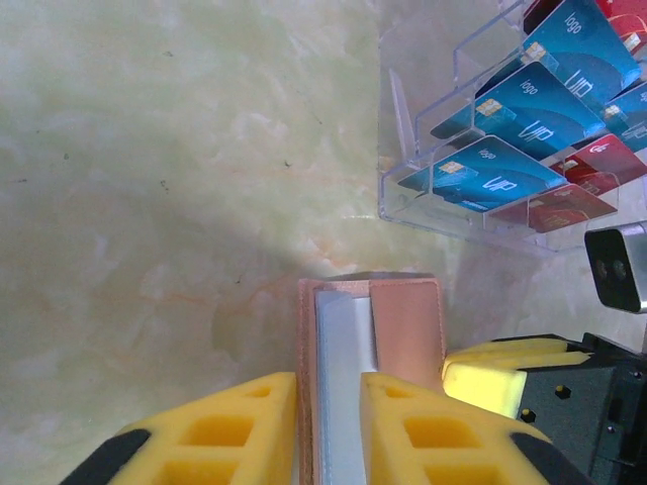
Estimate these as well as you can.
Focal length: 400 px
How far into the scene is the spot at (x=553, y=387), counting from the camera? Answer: around 0.166 meters
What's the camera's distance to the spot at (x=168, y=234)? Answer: around 0.134 meters
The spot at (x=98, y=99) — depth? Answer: around 0.124 meters
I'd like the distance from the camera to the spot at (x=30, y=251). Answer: around 0.109 meters
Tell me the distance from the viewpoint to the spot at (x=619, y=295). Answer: around 0.189 meters
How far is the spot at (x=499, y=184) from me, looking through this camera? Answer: around 0.220 meters
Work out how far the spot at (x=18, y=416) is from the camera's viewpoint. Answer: around 0.103 meters
